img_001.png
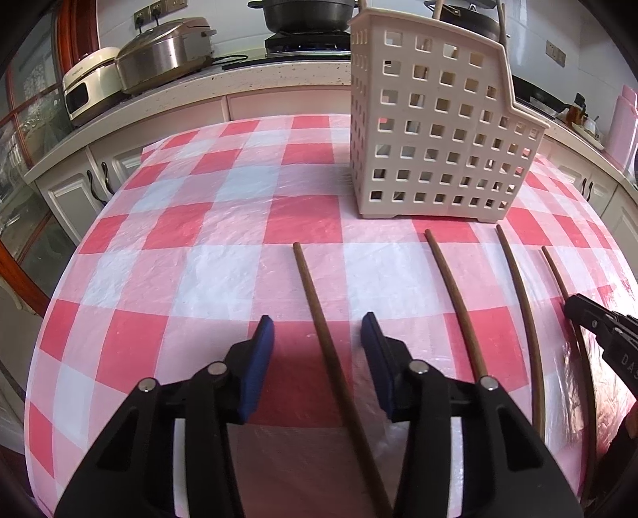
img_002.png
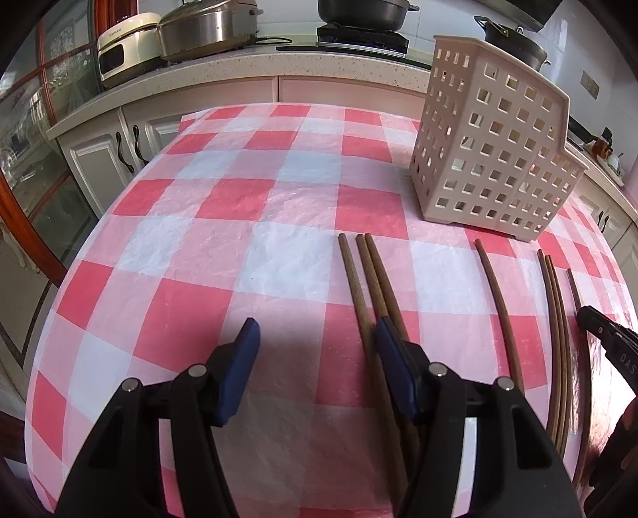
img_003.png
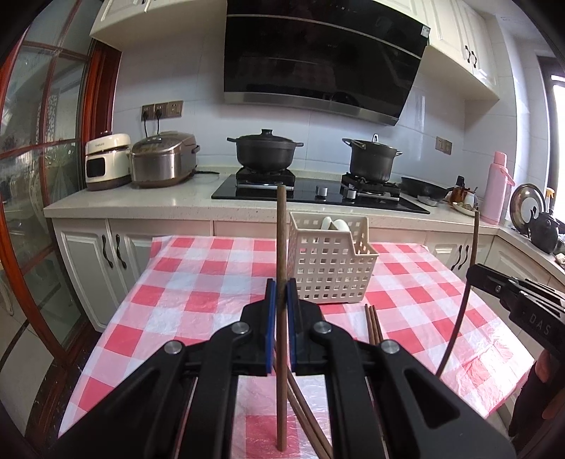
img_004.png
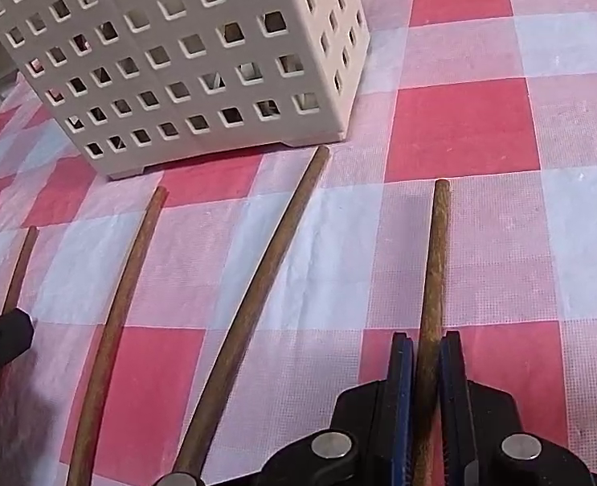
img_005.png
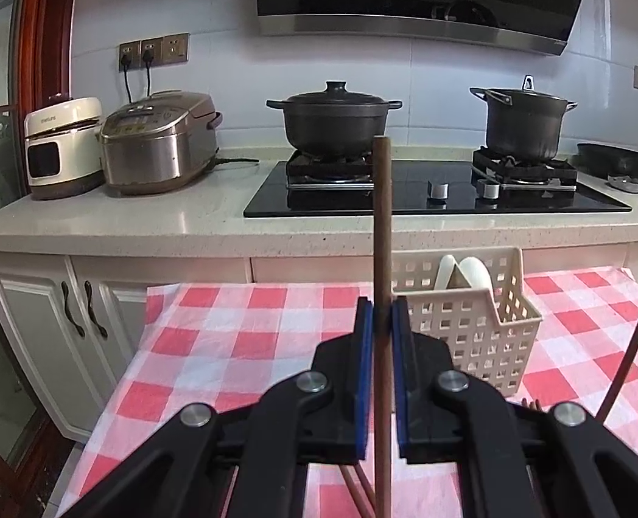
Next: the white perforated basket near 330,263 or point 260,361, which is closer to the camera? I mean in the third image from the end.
Point 260,361 is closest.
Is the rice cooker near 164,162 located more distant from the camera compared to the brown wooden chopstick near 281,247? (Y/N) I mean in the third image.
Y.
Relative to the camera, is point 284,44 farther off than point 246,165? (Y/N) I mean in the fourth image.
N.
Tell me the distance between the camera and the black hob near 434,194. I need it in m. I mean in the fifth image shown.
Around 0.649 m.
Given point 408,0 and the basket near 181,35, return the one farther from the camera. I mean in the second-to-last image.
It would be point 408,0.
